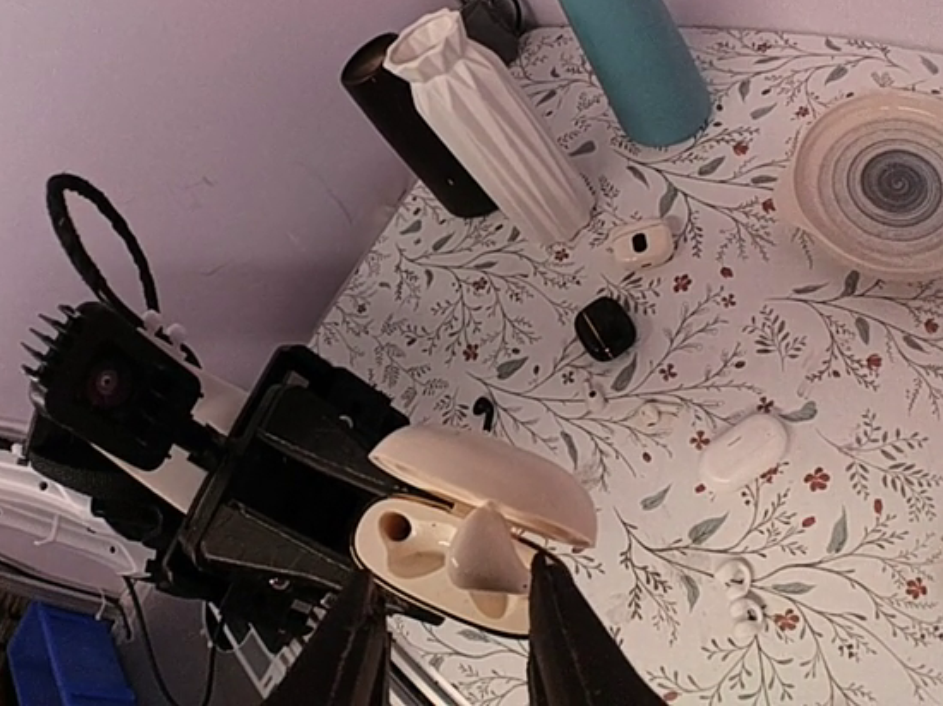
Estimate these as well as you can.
Query: How big is the lid seen at x=470, y=470 along its longest side?
[a] 47 millimeters
[b] 81 millimeters
Result: a
Query: What distance is there between the lid seen at x=470, y=470 and the teal vase seen at x=619, y=16?
[a] 825 millimeters
[b] 1611 millimeters
[c] 422 millimeters
Result: c
Query: Between the lid seen at x=470, y=470 and the teal vase, what's closest to the camera?
[a] the teal vase
[b] the lid
Result: b
Query: What's the z-distance of the black cylinder from the camera?
[a] 842 millimeters
[b] 511 millimeters
Result: b
